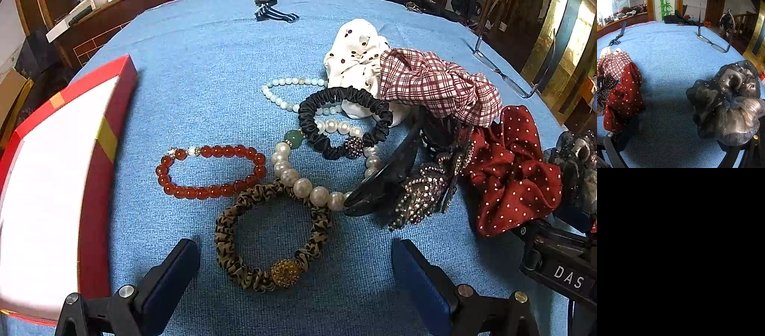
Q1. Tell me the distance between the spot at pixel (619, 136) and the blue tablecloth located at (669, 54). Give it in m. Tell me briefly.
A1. Straight line: 0.195 m.

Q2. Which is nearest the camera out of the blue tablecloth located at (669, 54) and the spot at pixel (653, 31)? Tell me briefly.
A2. The nearer one is the blue tablecloth located at (669, 54).

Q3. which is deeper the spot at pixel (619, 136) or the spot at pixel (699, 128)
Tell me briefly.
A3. Farther: the spot at pixel (699, 128)

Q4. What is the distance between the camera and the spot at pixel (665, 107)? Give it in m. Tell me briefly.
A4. It's about 0.119 m away.

